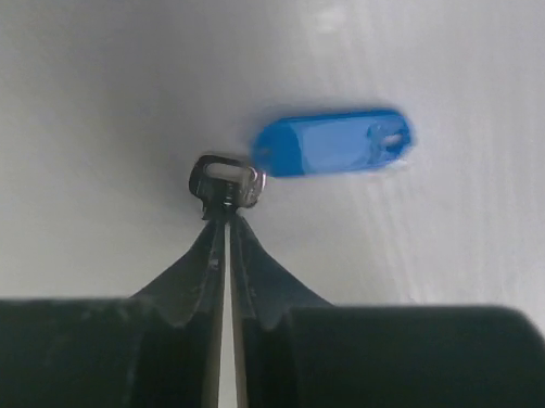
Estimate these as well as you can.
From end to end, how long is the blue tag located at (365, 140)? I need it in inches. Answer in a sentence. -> The physical length of the blue tag located at (365, 140) comes to roughly 1.9 inches.
